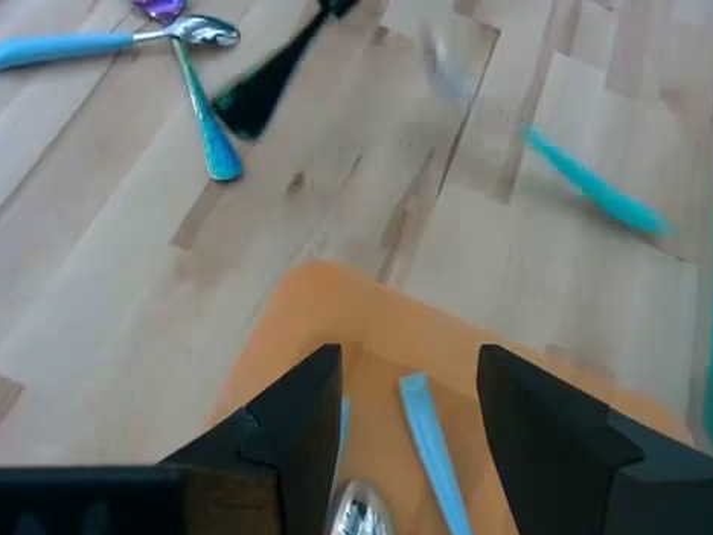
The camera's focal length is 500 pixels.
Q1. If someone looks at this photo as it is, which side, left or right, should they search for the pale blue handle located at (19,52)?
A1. left

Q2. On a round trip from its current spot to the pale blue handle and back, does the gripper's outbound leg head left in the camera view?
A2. yes

